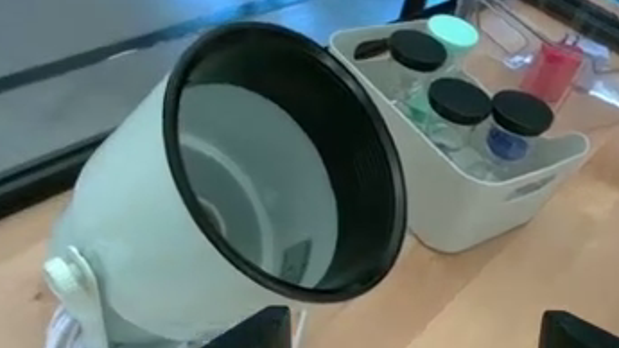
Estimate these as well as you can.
Tell me the distance between the camera and the surface at (505,29).
Options: 75 cm | 43 cm | 25 cm
75 cm
For this image, determine the depth of the surface at (47,88).
Options: 181 cm | 382 cm | 806 cm
181 cm
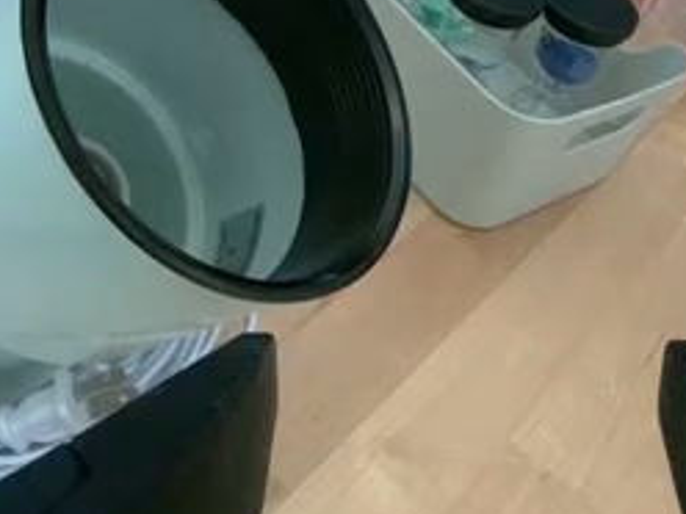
Tell me the distance between the camera and the surface at (112,216).
Options: 18 cm | 54 cm | 31 cm
18 cm
For this image, determine the depth of the surface at (103,413).
Options: 19 cm | 30 cm
30 cm
